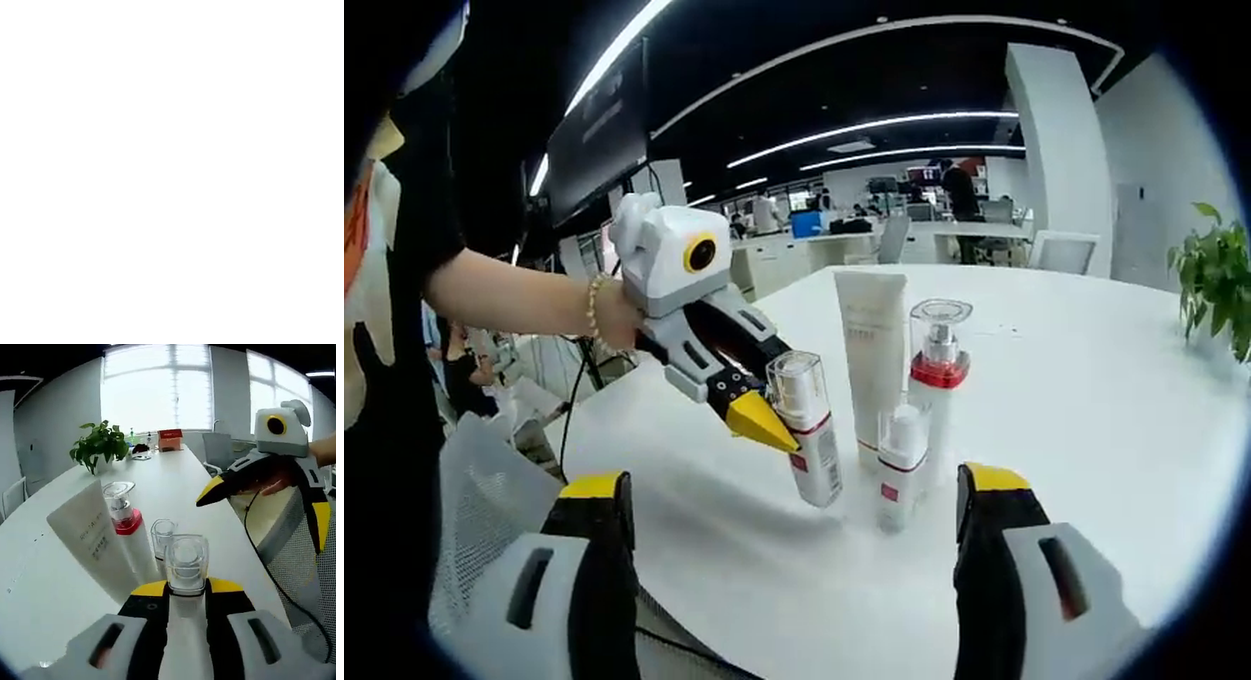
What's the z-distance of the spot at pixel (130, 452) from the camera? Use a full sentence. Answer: In this image, the depth of the spot at pixel (130, 452) is roughly 1078 millimeters.
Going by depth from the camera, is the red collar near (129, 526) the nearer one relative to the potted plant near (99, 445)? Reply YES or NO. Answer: YES
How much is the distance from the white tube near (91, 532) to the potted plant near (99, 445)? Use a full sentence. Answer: Measured point to point, the white tube near (91, 532) and the potted plant near (99, 445) are 766 millimeters apart.
